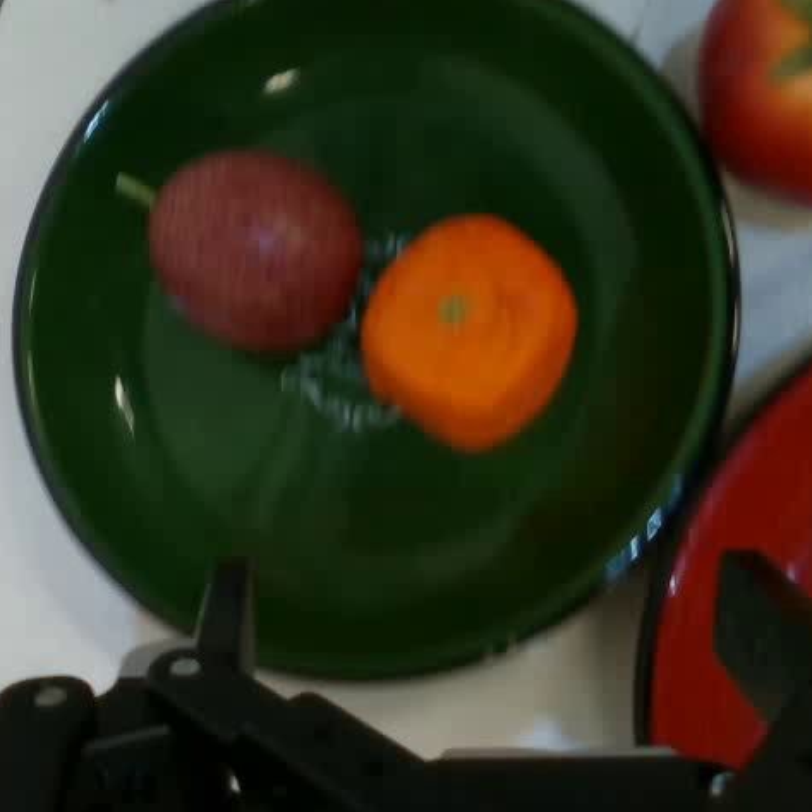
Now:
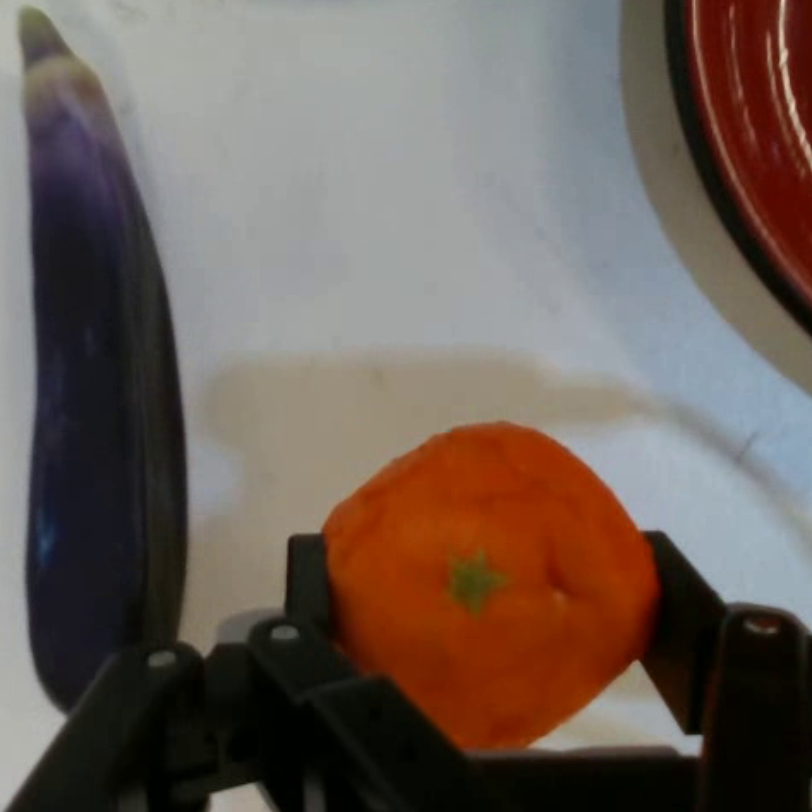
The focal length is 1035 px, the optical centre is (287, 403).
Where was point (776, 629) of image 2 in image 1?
on the gripper
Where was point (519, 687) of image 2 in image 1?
out of view
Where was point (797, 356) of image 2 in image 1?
out of view
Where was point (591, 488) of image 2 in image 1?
out of view
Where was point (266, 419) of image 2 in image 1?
out of view
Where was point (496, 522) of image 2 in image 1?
out of view
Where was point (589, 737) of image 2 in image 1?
out of view
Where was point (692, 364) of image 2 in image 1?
out of view
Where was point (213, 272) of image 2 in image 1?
out of view
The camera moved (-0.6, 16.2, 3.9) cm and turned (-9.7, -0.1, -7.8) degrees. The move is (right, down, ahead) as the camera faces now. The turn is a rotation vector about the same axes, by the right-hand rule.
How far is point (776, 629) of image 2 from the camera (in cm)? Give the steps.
Same point in image 1: it moves with the camera, so can't triangulate
Estimated depth ≈ 13.0 cm
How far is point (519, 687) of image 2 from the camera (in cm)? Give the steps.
Same point in image 1: out of view, so can't triangulate
Estimated depth ≈ 15.2 cm
